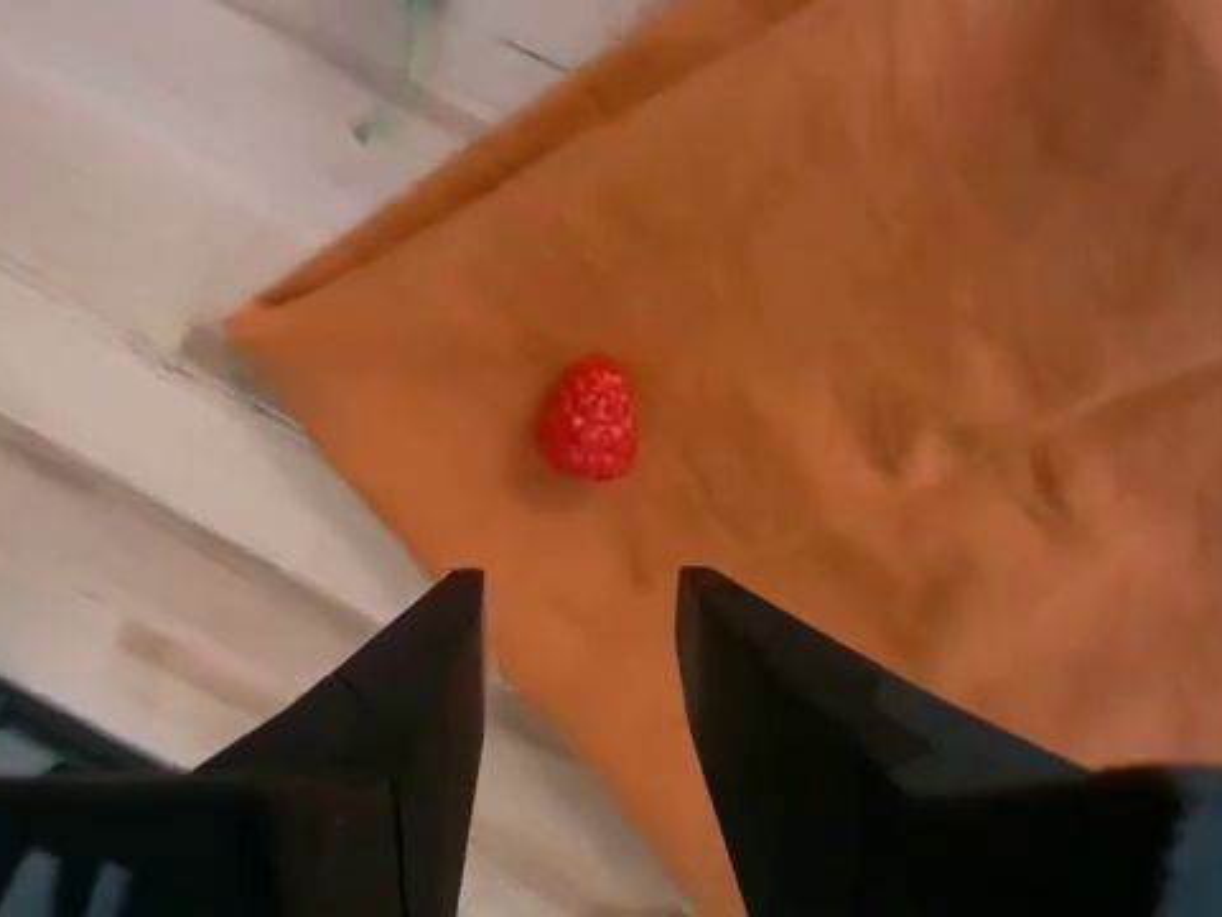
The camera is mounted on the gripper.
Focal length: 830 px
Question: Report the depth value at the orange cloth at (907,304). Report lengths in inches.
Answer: The orange cloth at (907,304) sits about 6.9 in away.

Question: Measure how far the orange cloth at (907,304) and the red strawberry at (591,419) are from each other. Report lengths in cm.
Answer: Looks like 7.1 cm.

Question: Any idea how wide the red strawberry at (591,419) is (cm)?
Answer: roughly 2.3 cm

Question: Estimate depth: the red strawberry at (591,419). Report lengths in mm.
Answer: 184 mm, roughly.

